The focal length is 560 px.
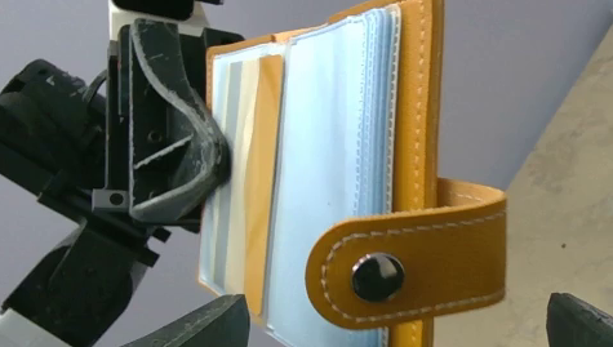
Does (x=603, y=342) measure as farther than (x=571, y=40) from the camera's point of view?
No

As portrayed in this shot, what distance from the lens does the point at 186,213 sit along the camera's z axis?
26.2 centimetres

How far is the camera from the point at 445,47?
30.65 inches

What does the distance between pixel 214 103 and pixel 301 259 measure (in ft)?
0.334

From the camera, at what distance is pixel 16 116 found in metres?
0.351

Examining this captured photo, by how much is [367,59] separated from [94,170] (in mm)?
272

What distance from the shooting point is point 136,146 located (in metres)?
0.279

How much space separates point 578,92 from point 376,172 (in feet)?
2.394

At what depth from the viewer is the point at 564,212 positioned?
60.2 cm

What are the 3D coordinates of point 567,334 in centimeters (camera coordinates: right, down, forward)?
(5.6, 3.5, 11.1)

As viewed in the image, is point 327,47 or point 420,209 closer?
point 420,209

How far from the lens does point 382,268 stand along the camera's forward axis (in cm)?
10.2

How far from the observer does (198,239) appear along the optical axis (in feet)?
2.332

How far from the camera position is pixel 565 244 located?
0.566 m

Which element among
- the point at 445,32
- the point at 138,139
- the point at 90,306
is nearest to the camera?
the point at 138,139

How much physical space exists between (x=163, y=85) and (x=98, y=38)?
464 mm

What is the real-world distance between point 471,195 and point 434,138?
0.55 inches

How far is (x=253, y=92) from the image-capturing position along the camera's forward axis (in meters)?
0.200

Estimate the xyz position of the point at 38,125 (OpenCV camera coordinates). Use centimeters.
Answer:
(-15.2, -2.6, 35.3)

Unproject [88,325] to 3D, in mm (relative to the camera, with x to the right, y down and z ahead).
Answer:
(-136, 98, 377)

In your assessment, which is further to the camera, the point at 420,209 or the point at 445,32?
the point at 445,32

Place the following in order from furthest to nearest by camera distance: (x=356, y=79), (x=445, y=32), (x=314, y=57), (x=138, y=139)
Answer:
(x=445, y=32), (x=138, y=139), (x=314, y=57), (x=356, y=79)

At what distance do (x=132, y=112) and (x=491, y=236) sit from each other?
0.710 feet
